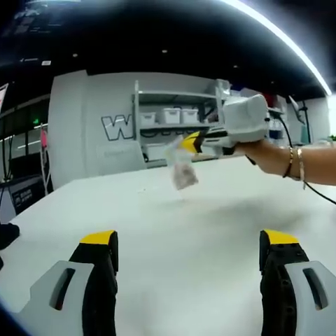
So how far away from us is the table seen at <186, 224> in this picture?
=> Approx. 10.0 inches
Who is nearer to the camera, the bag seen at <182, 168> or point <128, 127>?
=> The bag seen at <182, 168>
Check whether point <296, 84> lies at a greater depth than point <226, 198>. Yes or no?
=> Yes
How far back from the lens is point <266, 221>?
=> Approx. 7.9 inches
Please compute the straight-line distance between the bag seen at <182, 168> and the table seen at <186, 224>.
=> Approx. 4.9 inches
